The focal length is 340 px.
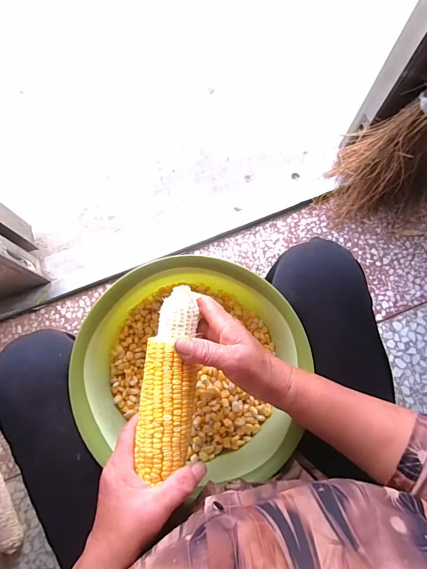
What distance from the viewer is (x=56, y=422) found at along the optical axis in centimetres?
37.1

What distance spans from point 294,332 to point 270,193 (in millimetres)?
610

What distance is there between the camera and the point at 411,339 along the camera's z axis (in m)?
0.815

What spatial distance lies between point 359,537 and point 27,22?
1.430 meters

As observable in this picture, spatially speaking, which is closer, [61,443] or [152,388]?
[152,388]

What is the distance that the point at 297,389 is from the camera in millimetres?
328

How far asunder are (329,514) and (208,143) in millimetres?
980

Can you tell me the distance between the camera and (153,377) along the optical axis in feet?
1.082

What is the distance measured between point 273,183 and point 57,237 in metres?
0.597

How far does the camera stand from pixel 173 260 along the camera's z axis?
39.9cm

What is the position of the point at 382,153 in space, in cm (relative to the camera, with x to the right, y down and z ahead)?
(36.6, -28.2, 74.3)

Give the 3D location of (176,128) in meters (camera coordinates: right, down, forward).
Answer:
(-0.109, -0.464, 1.023)

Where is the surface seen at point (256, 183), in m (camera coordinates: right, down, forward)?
(0.117, -0.276, 0.938)

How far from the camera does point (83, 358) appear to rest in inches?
15.33

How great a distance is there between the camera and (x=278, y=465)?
0.378 metres

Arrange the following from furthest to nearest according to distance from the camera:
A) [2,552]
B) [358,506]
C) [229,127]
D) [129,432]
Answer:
[229,127] → [2,552] → [129,432] → [358,506]

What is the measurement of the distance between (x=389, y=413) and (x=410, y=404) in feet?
1.810

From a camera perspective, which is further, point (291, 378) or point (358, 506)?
point (291, 378)

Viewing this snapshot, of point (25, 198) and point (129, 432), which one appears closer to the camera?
point (129, 432)

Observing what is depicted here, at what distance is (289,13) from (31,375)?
136.7 centimetres

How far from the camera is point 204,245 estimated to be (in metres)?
0.883

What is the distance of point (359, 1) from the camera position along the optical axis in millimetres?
1099

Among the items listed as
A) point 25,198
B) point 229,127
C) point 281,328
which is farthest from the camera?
point 229,127
